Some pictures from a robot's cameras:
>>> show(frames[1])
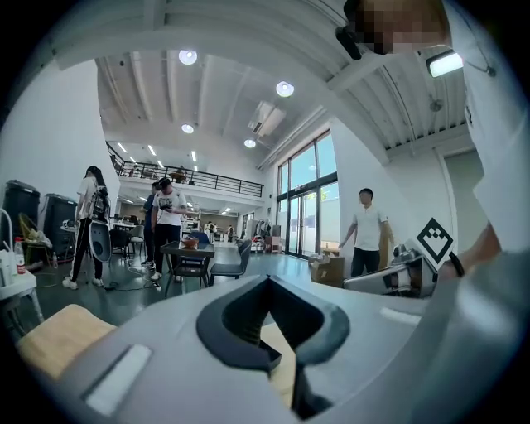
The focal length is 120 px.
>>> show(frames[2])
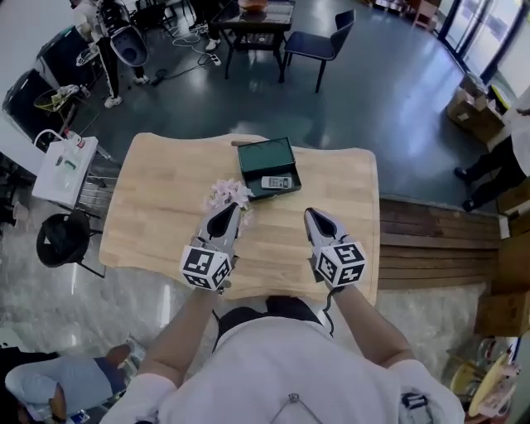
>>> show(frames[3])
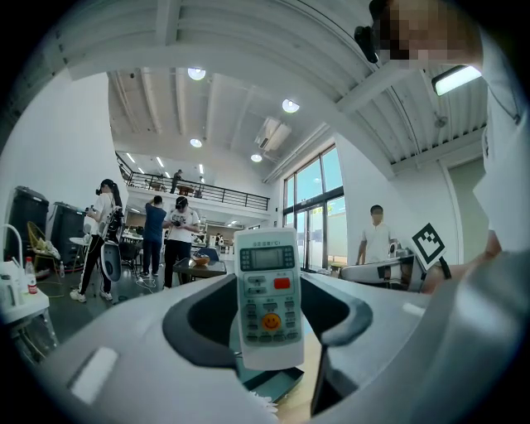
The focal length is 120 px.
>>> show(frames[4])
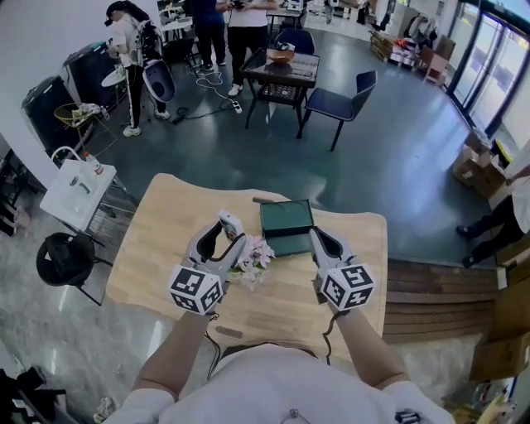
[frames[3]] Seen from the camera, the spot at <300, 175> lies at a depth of 5.3m.
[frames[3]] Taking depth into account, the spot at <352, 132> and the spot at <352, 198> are 2.0m apart.
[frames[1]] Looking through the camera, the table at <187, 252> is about 1.2m away.
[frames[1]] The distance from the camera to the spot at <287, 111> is 4.1m.
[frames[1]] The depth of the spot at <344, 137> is 2.8m.
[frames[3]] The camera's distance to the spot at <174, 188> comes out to 5.4m.
